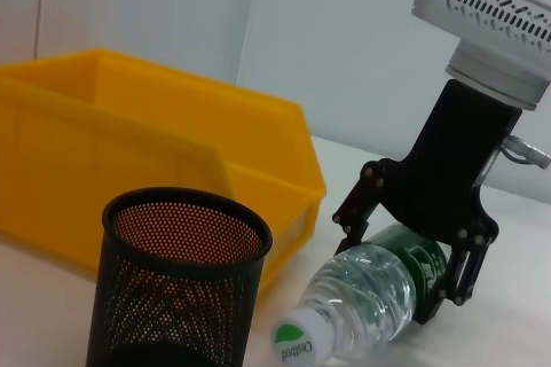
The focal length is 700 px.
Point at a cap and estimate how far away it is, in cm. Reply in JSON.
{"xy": [304, 336], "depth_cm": 36.9}
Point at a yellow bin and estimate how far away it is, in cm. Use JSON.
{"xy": [89, 126], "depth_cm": 44.1}
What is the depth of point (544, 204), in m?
0.763
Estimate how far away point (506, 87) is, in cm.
39.3
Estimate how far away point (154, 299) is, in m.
0.315
